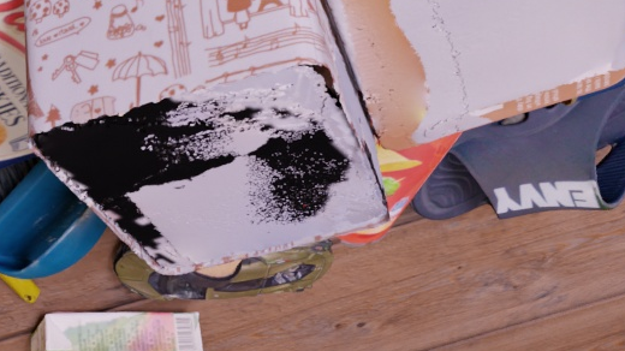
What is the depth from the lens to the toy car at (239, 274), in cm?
78.1
